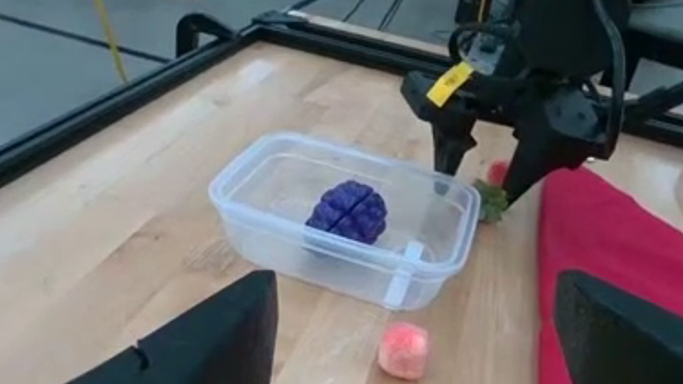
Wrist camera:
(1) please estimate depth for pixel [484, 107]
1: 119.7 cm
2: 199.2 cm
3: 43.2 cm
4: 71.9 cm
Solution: 3: 43.2 cm
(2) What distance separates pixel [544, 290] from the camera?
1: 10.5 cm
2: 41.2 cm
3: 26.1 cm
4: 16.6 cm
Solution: 2: 41.2 cm
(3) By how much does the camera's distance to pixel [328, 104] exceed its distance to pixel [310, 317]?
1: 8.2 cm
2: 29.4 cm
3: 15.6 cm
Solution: 2: 29.4 cm
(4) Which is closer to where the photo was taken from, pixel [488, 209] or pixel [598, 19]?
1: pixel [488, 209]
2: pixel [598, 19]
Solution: 2: pixel [598, 19]
